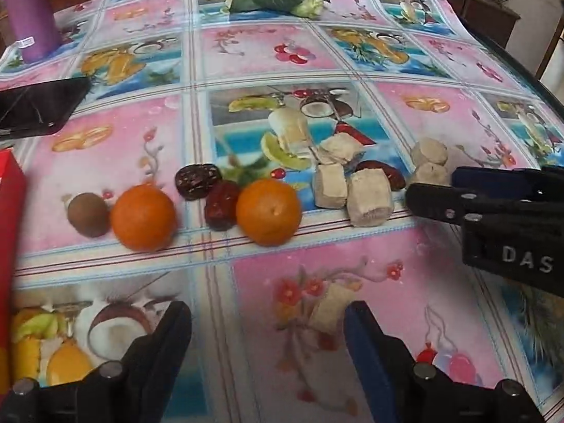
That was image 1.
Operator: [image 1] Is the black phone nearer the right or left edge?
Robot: left
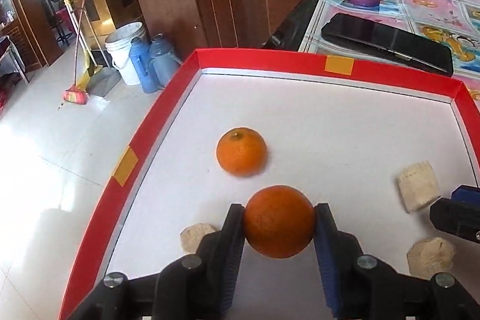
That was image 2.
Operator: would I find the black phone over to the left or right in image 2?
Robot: right
